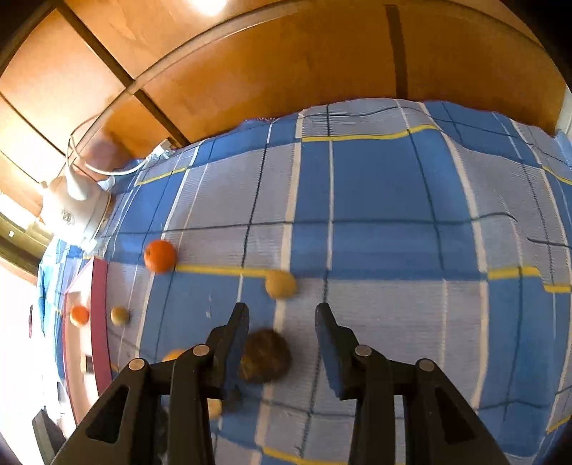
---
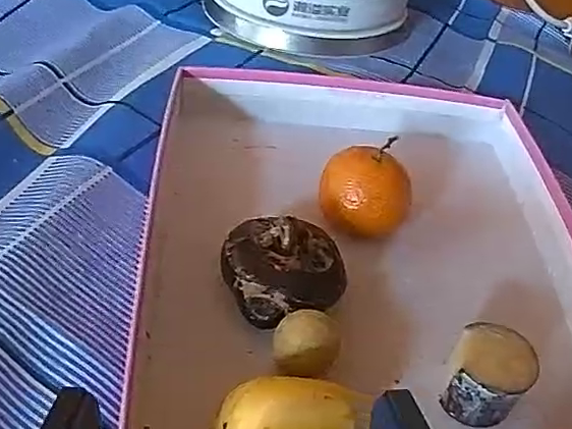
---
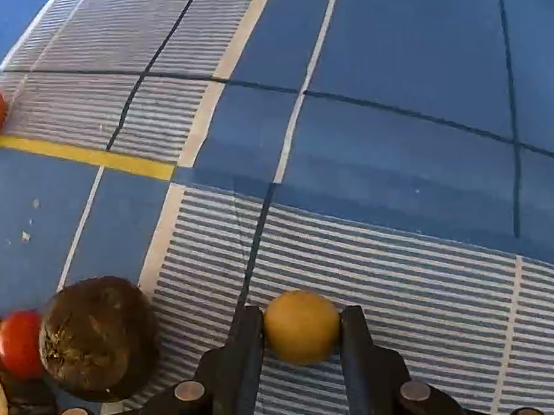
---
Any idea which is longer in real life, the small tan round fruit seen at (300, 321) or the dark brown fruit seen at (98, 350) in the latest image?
the dark brown fruit
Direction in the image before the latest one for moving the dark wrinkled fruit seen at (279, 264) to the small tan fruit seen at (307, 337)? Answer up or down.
down
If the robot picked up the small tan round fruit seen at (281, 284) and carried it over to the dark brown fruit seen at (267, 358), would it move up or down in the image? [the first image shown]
down
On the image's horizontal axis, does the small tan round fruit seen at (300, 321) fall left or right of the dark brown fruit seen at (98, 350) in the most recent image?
right
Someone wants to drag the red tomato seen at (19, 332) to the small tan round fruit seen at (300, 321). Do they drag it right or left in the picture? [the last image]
right
